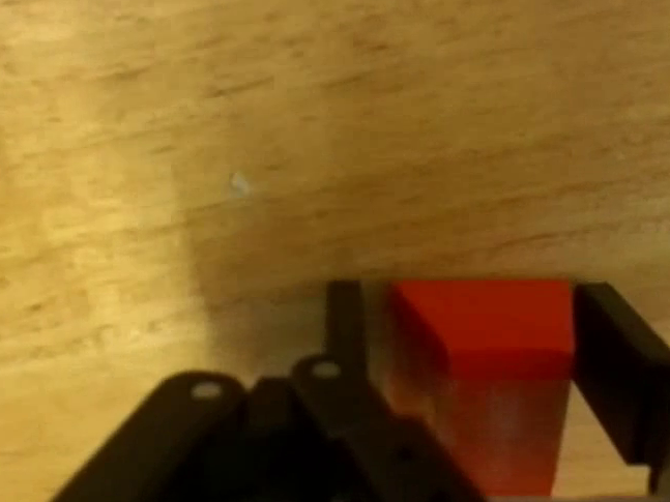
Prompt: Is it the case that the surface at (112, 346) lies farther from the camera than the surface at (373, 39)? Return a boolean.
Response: true

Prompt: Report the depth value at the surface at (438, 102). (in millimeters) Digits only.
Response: 149

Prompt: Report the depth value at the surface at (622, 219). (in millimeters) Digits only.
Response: 160

